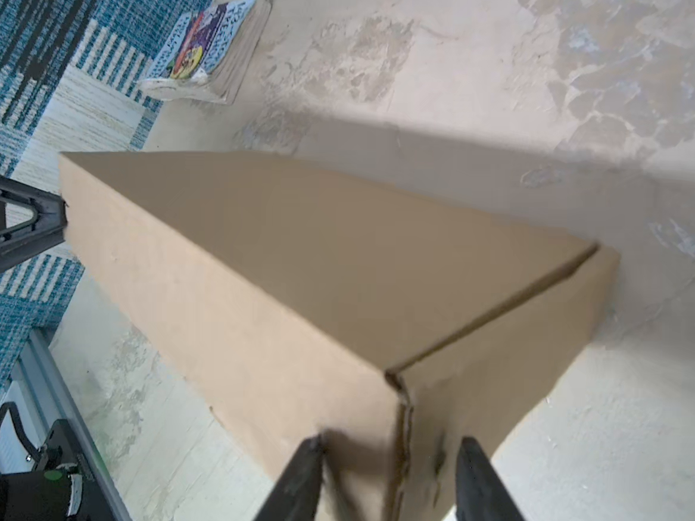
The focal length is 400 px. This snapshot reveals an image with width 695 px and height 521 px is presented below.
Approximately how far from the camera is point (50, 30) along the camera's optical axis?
57.8 cm

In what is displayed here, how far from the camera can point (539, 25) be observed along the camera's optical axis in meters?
0.26

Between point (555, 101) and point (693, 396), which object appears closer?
point (693, 396)

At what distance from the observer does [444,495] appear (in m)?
0.10

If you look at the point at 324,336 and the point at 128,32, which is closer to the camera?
the point at 324,336

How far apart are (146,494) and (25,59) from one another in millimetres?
544

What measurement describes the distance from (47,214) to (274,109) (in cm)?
23.3

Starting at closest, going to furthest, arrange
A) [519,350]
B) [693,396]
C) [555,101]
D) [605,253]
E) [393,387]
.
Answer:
[393,387] → [519,350] → [693,396] → [605,253] → [555,101]

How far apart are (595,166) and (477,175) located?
2.83 inches

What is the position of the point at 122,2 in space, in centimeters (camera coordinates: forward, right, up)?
(61.9, -33.1, 36.3)

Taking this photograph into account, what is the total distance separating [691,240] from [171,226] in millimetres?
232

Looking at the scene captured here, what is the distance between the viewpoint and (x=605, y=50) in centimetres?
22.5

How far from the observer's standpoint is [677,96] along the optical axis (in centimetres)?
19.6

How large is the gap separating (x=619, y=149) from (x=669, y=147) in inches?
0.92

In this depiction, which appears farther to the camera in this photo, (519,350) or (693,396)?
(693,396)

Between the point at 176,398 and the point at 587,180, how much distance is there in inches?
15.26

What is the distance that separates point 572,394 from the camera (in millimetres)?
198

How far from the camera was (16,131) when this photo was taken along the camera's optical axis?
23.29 inches

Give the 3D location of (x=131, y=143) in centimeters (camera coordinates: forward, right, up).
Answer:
(68.3, -34.4, 18.0)

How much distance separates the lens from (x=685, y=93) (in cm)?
19.4

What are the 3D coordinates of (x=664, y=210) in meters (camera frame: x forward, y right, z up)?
(0.189, 0.163, 0.024)

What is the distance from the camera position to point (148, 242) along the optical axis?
0.553ft

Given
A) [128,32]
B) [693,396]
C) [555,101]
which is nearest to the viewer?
[693,396]
